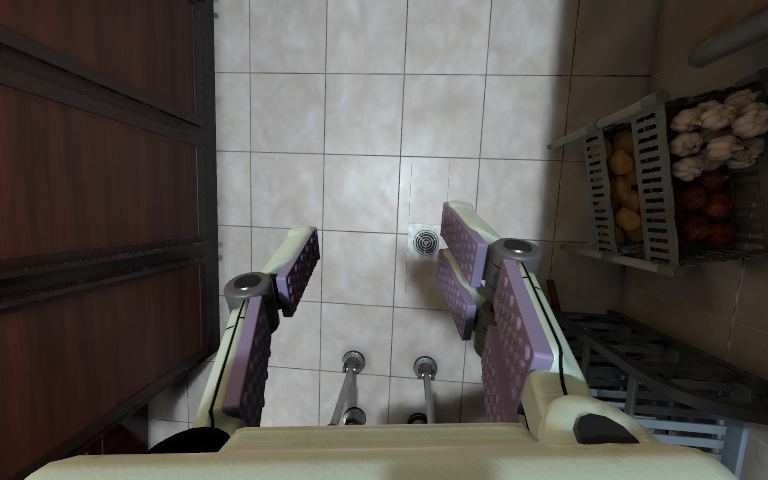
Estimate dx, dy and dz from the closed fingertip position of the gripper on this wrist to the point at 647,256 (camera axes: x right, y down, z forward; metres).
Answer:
(0.654, 0.033, 0.555)

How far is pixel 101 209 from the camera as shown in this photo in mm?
689

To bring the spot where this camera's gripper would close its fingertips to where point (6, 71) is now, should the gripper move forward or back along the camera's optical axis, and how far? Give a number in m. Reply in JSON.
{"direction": "forward", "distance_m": 0.382}

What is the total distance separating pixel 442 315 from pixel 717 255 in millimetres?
765

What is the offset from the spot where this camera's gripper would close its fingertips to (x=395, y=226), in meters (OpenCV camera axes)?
(0.048, -0.061, 0.965)

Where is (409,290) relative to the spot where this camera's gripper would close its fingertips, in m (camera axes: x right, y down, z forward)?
(0.105, 0.196, 0.986)

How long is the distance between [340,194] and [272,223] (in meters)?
0.306

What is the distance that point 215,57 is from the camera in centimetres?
108.0

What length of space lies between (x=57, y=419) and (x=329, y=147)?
1.033 m

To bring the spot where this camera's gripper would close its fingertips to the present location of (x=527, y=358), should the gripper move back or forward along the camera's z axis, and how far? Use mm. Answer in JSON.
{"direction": "back", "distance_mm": 76}

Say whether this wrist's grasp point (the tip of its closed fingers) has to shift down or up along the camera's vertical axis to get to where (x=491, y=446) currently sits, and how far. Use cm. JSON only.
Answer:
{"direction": "down", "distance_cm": 1.9}

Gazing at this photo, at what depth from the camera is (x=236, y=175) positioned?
1.121 metres

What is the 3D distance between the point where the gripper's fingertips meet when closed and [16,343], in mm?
859

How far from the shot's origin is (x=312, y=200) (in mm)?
1109

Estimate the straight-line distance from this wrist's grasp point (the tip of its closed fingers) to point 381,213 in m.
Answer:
0.970

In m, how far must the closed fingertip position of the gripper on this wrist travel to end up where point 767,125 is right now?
0.801

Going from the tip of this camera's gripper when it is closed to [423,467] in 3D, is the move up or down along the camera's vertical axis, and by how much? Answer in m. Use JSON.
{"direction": "down", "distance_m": 0.018}

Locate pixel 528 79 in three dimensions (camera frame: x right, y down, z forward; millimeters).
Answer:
(526, -584, 1007)

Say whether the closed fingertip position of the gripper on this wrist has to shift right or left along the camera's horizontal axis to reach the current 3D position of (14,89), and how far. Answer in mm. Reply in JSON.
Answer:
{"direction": "left", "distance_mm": 702}

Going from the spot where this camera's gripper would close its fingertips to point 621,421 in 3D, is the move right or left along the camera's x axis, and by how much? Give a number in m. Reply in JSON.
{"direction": "right", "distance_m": 0.036}
